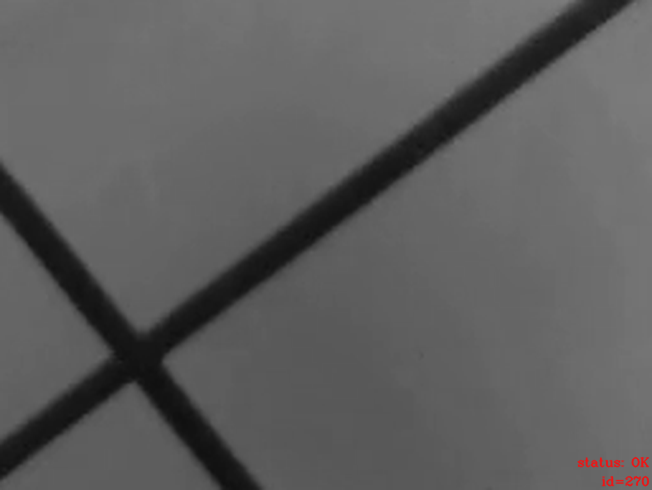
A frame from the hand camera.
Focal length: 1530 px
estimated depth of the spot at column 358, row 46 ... 12.4 cm
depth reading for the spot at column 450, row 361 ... 12.7 cm
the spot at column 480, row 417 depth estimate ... 12.8 cm
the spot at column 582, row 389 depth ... 12.8 cm
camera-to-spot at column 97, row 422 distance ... 12.7 cm
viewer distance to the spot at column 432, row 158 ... 12.5 cm
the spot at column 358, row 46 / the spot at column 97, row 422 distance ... 3.7 cm
